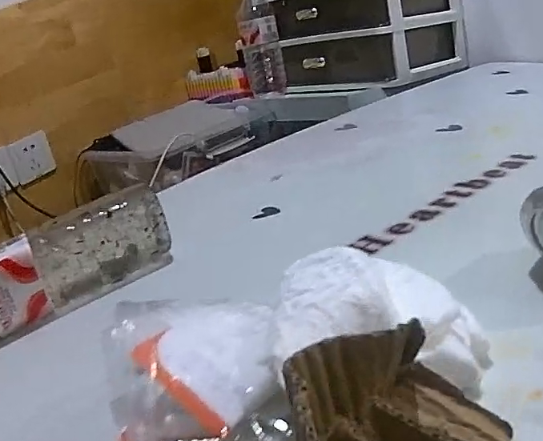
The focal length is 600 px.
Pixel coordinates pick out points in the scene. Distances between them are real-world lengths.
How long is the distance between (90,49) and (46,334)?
0.933m

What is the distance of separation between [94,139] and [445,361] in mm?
1116

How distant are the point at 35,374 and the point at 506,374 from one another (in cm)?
28.3

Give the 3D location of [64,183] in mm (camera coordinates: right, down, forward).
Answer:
(-433, -88, 1194)

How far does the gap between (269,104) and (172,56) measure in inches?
14.11

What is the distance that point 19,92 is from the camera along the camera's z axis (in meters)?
1.117

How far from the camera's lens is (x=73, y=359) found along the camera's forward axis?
35.8cm

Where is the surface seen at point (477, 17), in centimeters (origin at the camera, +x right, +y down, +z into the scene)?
(35.8, -38.7, 101.1)

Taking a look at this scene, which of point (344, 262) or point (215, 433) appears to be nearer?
point (215, 433)

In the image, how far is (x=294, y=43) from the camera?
42.00 inches

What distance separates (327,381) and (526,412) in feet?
0.358

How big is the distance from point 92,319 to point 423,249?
23.1 centimetres

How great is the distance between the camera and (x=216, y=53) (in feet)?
4.484

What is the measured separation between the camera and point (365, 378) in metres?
0.149

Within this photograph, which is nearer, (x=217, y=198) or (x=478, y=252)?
(x=478, y=252)

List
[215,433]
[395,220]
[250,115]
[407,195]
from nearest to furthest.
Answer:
[215,433] → [395,220] → [407,195] → [250,115]

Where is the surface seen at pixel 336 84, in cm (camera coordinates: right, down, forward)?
(10.8, -24.2, 103.5)

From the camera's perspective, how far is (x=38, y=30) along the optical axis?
1.123 meters

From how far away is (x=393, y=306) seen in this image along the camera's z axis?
239mm

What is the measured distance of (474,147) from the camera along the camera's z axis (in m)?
0.555

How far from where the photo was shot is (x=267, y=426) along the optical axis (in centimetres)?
23.7

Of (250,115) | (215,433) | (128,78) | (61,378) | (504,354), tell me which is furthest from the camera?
(128,78)

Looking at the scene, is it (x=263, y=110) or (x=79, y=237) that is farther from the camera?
(x=263, y=110)
